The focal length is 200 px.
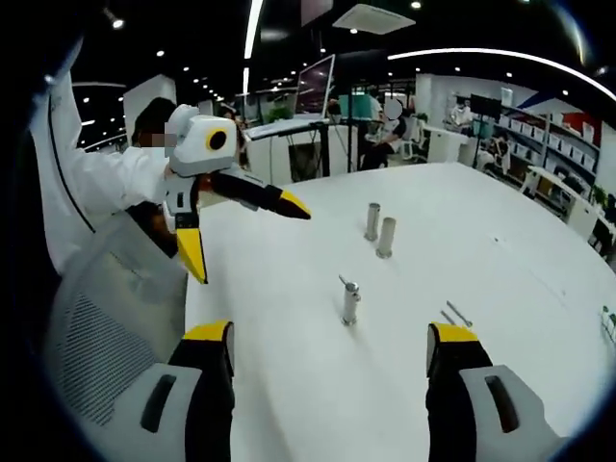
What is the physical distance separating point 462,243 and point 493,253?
0.245 ft

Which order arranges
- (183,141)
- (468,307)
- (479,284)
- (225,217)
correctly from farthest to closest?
(225,217), (479,284), (468,307), (183,141)

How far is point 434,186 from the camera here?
566 mm

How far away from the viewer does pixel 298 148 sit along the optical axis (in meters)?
1.972

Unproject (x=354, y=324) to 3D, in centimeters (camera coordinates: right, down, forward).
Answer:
(4.0, 10.4, 22.2)

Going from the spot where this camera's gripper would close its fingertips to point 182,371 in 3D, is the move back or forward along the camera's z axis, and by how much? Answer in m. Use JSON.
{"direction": "back", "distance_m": 0.051}

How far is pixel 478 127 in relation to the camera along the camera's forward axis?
2451 millimetres

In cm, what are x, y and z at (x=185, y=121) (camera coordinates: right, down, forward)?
(-14.2, -12.0, 15.6)

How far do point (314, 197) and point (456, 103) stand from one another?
5.617 metres

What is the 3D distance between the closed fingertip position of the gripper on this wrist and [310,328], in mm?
107

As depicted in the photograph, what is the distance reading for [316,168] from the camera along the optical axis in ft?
7.002

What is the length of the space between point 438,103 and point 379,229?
571.5cm

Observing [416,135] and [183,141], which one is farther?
[416,135]

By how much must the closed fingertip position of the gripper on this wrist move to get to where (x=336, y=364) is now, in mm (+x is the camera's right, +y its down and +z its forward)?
(12, 71, 56)

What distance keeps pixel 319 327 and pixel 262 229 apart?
0.243m

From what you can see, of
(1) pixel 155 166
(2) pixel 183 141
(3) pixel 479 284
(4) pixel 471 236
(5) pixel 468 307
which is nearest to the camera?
(2) pixel 183 141

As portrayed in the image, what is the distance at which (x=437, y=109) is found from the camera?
3920 millimetres

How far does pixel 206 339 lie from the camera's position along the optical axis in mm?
109

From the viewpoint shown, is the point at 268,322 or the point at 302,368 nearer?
the point at 302,368

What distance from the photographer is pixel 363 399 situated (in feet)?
0.480

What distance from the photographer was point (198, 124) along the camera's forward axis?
0.160 meters

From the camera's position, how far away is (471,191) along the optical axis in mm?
547

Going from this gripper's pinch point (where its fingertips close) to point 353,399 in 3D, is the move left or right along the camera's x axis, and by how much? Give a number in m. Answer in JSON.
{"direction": "right", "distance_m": 0.028}

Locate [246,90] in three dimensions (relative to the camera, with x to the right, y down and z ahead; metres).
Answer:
(-1.870, -3.683, 4.009)

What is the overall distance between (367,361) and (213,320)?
0.641 feet

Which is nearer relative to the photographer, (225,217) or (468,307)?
(468,307)

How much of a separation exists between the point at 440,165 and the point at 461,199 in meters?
0.406
